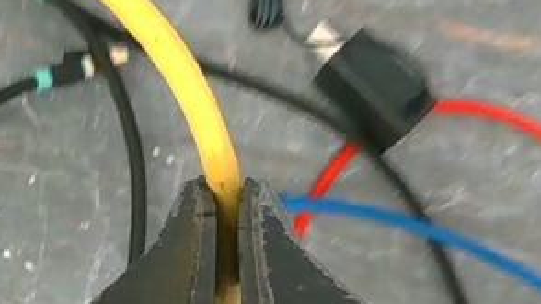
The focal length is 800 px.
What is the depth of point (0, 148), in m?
0.343
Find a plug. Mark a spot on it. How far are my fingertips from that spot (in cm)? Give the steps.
Where the fingertips would meet: pixel (232, 196), depth ≈ 14.9 cm
Plug: pixel (370, 78), depth ≈ 35.2 cm
Forward = object depth − fingertip depth = 35.2 − 14.9 = 20.3 cm
Right of the fingertips ≈ 5.9 cm
Down from the fingertips ≈ -2.9 cm
Total distance = √(forward² + right² + down²) = √(20.3² + 5.9² + (-2.9)²) = 21.3 cm
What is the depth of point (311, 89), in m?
0.385
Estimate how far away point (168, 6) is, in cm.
37.4
